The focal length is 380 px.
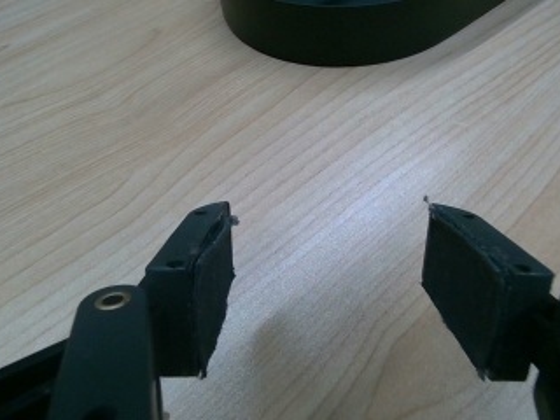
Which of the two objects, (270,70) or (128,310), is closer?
(128,310)

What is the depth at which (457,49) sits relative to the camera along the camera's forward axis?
0.19 meters

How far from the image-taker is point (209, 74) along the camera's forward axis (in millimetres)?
198

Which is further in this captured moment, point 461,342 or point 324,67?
point 324,67

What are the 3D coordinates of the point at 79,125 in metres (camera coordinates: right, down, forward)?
(-0.097, -0.041, 0.187)

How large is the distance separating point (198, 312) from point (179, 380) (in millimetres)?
56

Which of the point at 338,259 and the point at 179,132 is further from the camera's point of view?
the point at 179,132

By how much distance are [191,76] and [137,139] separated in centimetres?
4.7

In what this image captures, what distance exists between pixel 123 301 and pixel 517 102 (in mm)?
174

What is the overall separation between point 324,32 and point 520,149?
99 mm

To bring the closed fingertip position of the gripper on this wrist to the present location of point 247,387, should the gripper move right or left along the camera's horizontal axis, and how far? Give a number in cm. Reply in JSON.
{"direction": "left", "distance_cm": 2.3}

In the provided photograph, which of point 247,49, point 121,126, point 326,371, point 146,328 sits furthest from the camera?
point 247,49

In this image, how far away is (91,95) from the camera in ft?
0.65

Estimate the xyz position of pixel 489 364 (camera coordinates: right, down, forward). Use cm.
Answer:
(4.0, 3.0, 7.1)

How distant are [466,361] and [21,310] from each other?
14.8 cm

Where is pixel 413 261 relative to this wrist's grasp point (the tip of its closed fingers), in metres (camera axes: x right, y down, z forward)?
(0.032, 0.010, 0.015)

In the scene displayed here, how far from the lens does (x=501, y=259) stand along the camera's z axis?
0.07 metres

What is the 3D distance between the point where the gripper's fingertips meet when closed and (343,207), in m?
0.03

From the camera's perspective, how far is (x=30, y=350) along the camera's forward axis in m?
0.13

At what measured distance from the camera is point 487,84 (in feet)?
0.56

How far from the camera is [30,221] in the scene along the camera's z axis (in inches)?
6.19

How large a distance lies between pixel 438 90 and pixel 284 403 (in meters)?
0.15

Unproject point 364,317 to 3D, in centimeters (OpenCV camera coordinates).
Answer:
(2.7, 3.4, 11.9)

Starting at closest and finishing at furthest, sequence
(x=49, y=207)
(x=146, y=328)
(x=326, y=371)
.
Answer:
(x=146, y=328), (x=326, y=371), (x=49, y=207)

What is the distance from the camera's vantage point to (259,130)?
0.17m

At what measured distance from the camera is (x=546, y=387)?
0.06 m

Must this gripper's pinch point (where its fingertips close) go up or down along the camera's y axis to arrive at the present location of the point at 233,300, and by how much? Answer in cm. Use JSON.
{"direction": "down", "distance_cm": 2.3}
